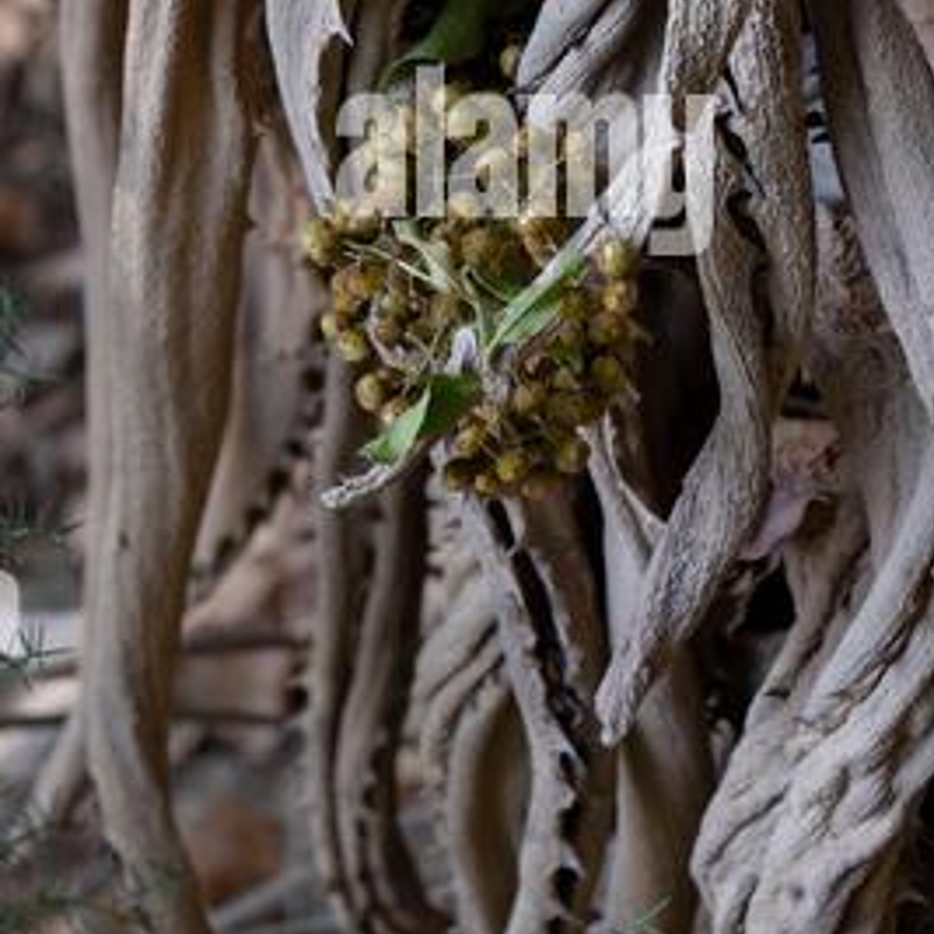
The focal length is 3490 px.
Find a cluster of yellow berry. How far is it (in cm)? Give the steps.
Location: (498, 316)
Opposite edges: (327, 215), (599, 418)
Apparent size = √((599 − 327)² + (418 − 215)²) = 339 px
Actual size ≈ 8.8 cm
Distance = focal length × actual size ÷ apparent size = 3490 × 8.8 ÷ 339 = 90.6 cm
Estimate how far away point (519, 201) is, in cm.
90.1
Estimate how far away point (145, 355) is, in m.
1.045
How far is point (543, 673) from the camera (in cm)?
106.4
